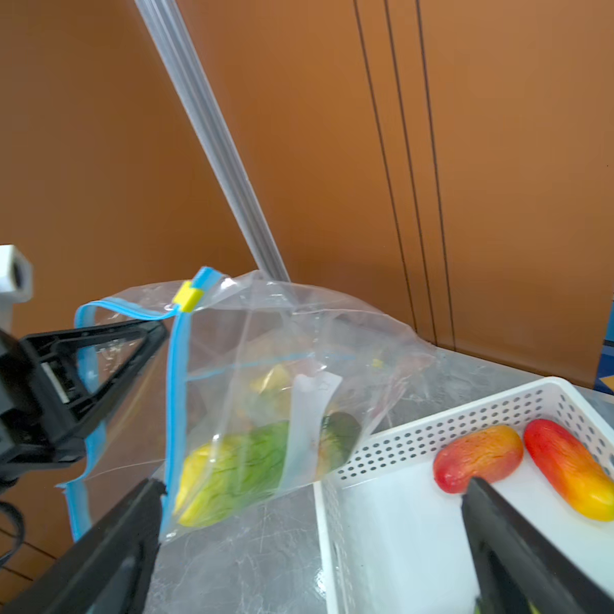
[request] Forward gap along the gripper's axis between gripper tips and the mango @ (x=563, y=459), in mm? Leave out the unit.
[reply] 222
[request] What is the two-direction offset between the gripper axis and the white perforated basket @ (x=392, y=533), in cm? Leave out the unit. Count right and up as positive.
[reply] (+10.1, -36.2)
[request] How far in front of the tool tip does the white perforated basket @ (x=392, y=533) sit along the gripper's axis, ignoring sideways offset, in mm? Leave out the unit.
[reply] 210
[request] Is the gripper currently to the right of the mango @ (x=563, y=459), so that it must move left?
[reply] Nope.
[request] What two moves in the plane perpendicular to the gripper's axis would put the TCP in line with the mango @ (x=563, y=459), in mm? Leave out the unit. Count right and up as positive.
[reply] (+291, -247)
